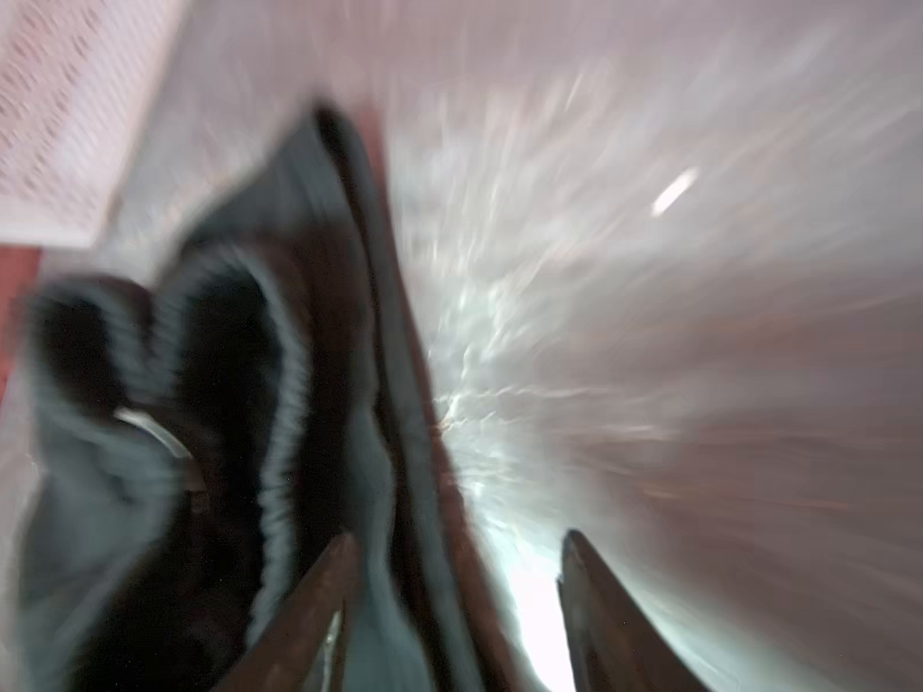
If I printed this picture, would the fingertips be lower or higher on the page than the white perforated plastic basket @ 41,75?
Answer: Lower.
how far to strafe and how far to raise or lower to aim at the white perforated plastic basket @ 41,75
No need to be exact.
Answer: 30 centimetres left, 12 centimetres up.
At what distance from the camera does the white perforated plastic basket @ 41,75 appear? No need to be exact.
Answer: 28 centimetres.
